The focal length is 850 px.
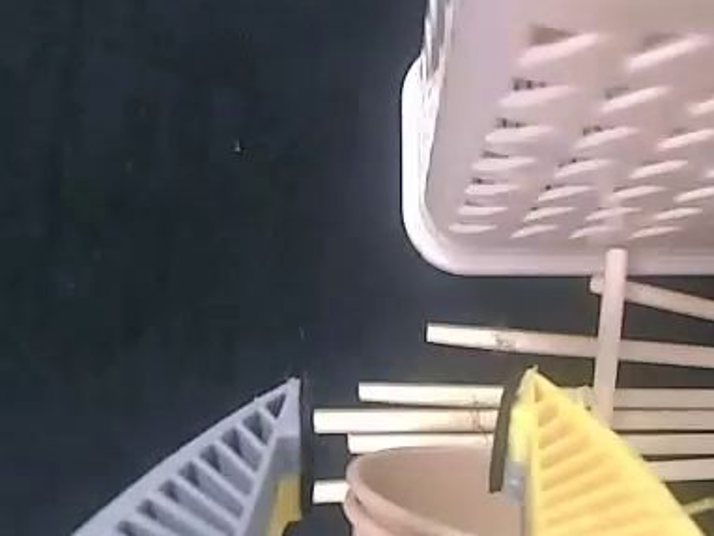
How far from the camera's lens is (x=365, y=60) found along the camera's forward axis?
26.9 cm

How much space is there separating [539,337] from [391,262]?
0.048 metres

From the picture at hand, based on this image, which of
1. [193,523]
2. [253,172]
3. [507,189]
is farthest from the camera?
[253,172]

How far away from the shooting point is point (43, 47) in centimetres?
27.2

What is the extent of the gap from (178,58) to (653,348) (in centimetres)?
16.9

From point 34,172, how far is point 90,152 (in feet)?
0.057

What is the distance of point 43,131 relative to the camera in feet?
0.865

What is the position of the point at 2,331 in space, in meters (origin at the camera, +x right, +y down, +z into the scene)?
(-0.099, 0.018, 0.245)

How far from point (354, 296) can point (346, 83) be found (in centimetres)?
6.9

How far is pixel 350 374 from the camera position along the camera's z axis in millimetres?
240

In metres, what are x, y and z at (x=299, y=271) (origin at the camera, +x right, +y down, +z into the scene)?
(-0.017, 0.001, 0.249)

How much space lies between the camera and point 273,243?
0.252 metres

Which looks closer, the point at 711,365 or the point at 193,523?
the point at 193,523

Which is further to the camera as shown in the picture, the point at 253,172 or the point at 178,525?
the point at 253,172

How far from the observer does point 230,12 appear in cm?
27.5

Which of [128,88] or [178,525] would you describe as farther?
[128,88]

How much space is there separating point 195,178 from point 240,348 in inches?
2.14

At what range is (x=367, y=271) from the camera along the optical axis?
24.9 centimetres

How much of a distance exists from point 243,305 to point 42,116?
87mm

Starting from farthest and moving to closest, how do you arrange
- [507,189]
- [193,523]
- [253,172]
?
[253,172]
[507,189]
[193,523]

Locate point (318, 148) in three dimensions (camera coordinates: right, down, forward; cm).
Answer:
(-1.2, -3.6, 26.1)

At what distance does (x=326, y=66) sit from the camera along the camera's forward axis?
269 millimetres

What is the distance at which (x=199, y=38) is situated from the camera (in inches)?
10.73
